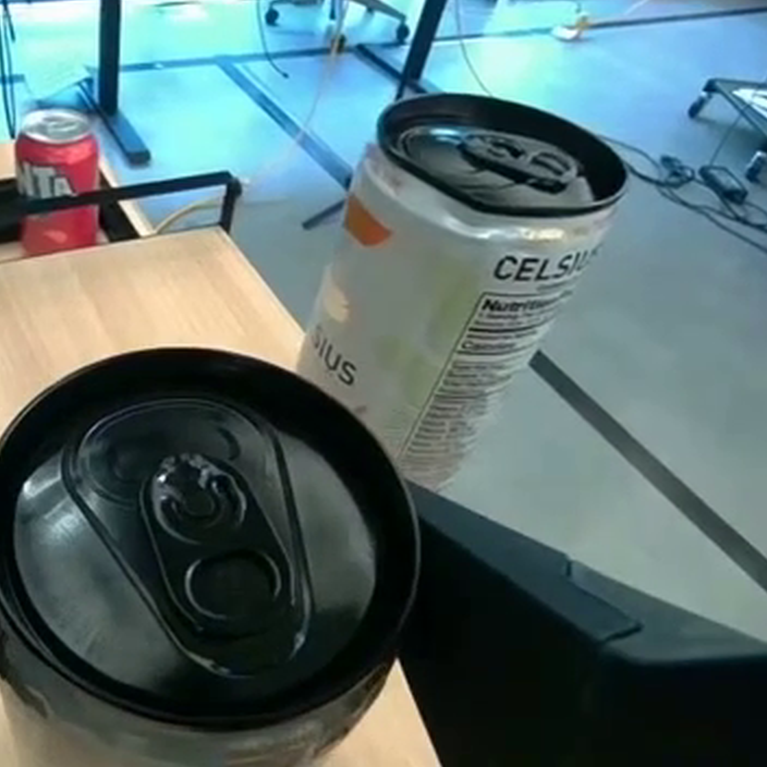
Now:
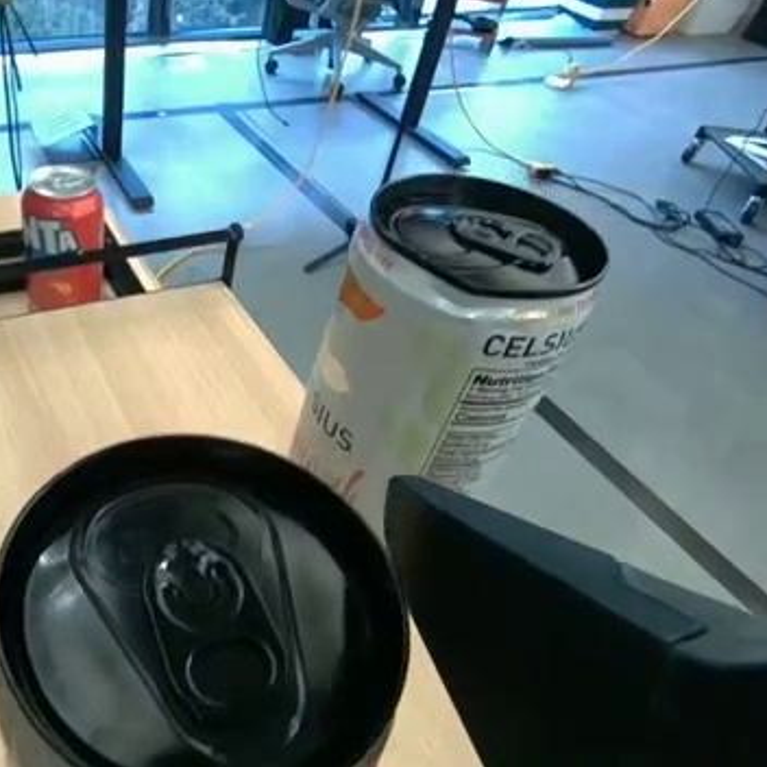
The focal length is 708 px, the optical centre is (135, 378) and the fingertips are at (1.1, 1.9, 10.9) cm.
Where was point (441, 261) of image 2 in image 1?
[451, 179]
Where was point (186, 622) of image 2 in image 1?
[185, 534]
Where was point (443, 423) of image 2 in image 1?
[449, 353]
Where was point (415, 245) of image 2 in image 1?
[424, 163]
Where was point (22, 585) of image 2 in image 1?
[12, 500]
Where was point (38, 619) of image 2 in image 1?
[29, 539]
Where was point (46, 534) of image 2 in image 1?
[35, 453]
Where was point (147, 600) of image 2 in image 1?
[144, 513]
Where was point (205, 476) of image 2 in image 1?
[204, 391]
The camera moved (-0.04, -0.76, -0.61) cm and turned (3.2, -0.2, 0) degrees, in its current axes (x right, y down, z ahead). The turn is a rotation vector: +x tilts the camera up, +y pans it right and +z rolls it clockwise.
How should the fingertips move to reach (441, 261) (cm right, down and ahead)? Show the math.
Match in image 1: (451, 179)
Lens distortion: small
With the camera's turn undone = (451, 179) rotated by (-3.2, 0.2, 0) degrees = (450, 221)
Shift in y = 221 − 261 = -40 px
Pixels from centre = 221 − 378 = -157 px
Depth = (focal length × move down − pixels from centre × move ahead) ÷ shift = (708 × (-0.76) − (-157) × (-0.61)) ÷ (-40) = (-538.08 − 95.77) ÷ (-40) = -633.85 ÷ (-40) = 15.8 cm
Right of the camera = (x − centre x) × depth ÷ focal length = (441 − 135) × 15.8 ÷ 708 = 6.8 cm
Down from the camera = (y − centre y) × depth ÷ focal length = (261 − 378) × 15.8 ÷ 708 = -2.6 cm
Offset = (right, down, depth) − fingertips = (6.8, -2.6, 15.8) − (1.1, 1.9, 10.9) = (5.7, -4.5, 4.9) cm
Between the fingers? no
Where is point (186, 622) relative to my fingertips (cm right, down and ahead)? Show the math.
Match in image 1: (185, 534)
Lens distortion: small
With the camera's turn undone = (185, 534) rotated by (-3.2, 0.2, 0) degrees = (188, 576)
Shift in y = 576 − 622 = -46 px
Pixels from centre = 576 − 378 = 198 px
Depth = (focal length × move down − pixels from centre × move ahead) ÷ shift = (708 × (-0.76) − 198 × (-0.61)) ÷ (-46) = (-538.08 − (-120.78)) ÷ (-46) = -417.3 ÷ (-46) = 9.1 cm
Right of the camera = (x − centre x) × depth ÷ focal length = (186 − 135) × 9.1 ÷ 708 = 0.7 cm
Down from the camera = (y − centre y) × depth ÷ focal length = (622 − 378) × 9.1 ÷ 708 = 3.1 cm
Offset = (right, down, depth) − fingertips = (0.7, 3.1, 9.1) − (1.1, 1.9, 10.9) = (-0.4, 1.2, -1.8) cm
Between the fingers? yes
